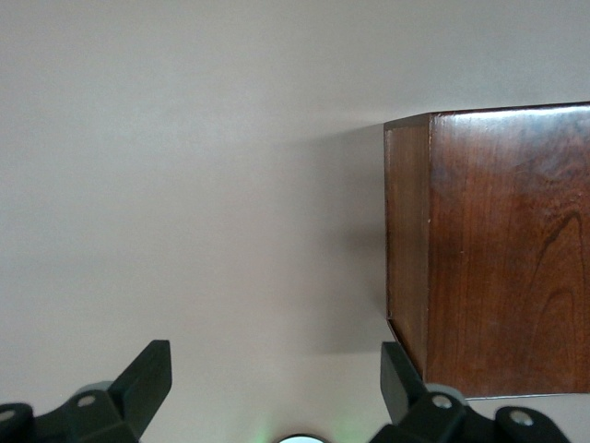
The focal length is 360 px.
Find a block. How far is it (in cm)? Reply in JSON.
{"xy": [489, 185], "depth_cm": 37.9}
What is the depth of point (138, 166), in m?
0.591
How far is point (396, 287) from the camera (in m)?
0.559
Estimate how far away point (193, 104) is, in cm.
56.8
